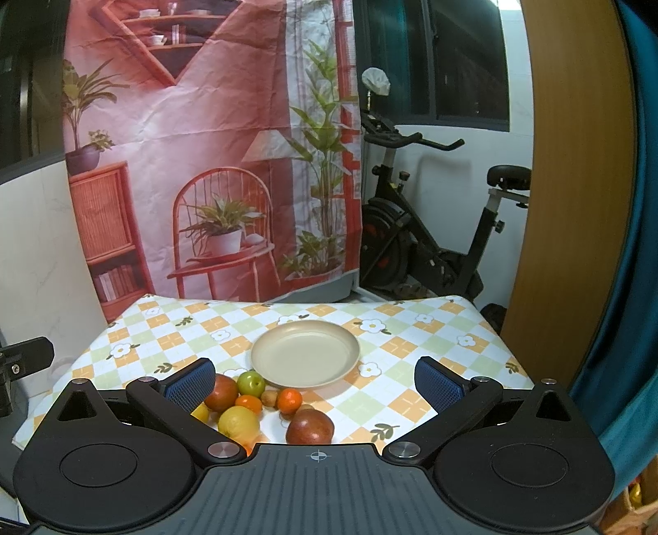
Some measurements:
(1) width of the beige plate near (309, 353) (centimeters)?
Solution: 19.6 centimeters
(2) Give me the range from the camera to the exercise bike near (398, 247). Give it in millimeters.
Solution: 1497 millimeters
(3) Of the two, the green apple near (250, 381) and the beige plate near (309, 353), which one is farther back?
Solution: The beige plate
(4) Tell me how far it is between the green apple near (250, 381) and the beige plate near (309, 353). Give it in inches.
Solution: 5.8 inches
